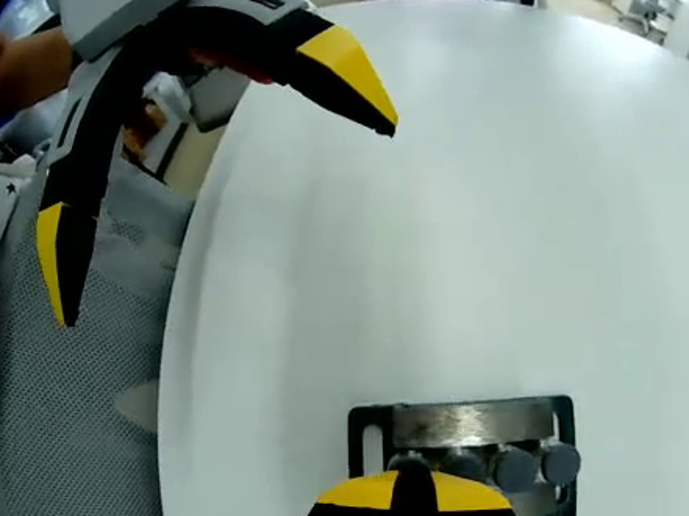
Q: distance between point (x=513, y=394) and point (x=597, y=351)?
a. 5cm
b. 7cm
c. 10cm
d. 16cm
b

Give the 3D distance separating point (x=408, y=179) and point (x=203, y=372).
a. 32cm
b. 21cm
b

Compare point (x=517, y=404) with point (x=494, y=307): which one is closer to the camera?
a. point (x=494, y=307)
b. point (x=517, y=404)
b

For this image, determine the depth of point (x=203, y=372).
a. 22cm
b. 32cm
a

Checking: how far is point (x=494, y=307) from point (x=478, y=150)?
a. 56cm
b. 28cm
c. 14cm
c

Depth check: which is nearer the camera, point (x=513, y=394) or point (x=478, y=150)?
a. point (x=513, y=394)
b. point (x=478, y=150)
a

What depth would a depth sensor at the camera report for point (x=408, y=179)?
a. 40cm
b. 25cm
b

